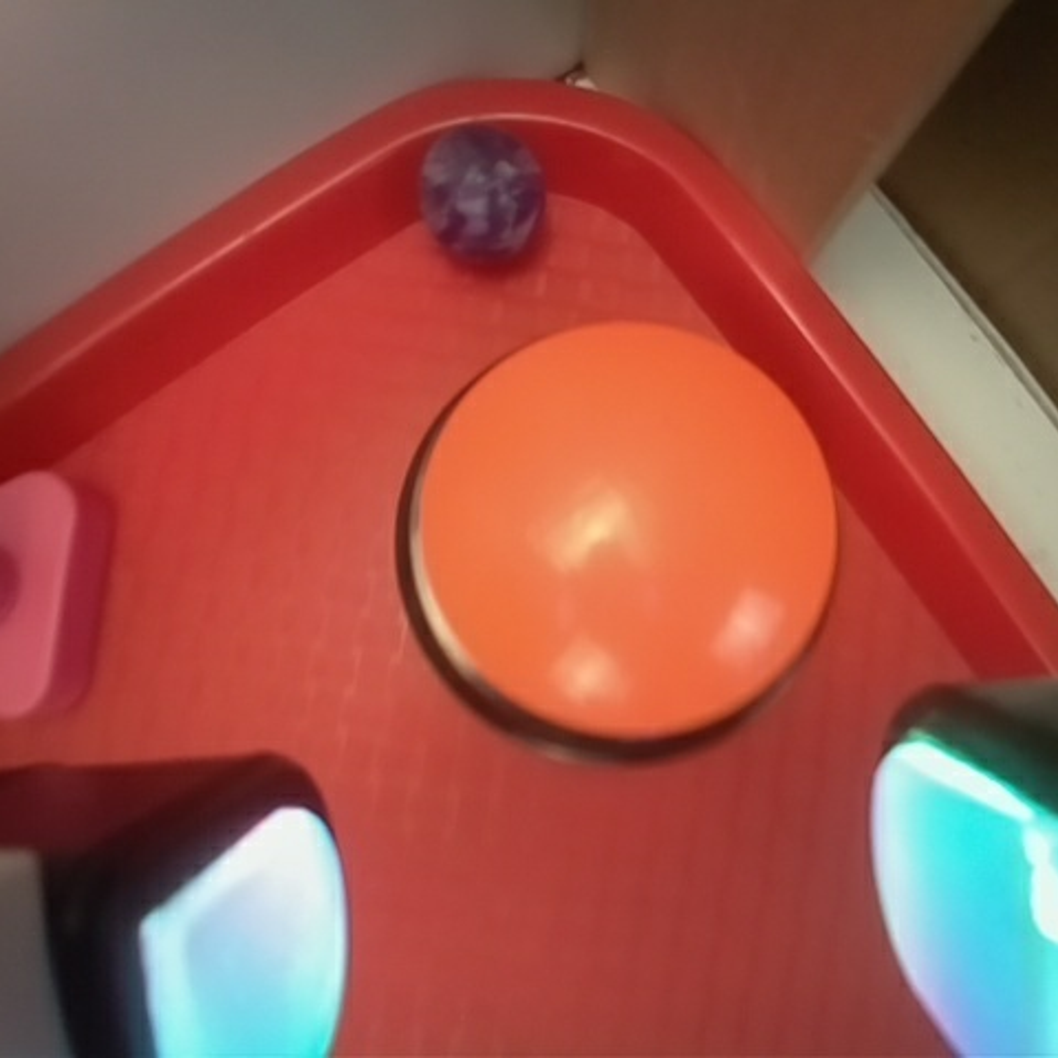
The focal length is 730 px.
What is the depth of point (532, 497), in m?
0.120
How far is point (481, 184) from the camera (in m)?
0.143
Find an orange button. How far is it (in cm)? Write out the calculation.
Pixel: (624, 530)
Endpoints: (408, 533), (834, 533)
Size in the image = 834 - 408 = 426 px
True size: about 7.4 cm
Depth = focal length * true size / size in the image = 730 * 7.4 / 426 = 12.7 cm
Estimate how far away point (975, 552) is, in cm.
14.8
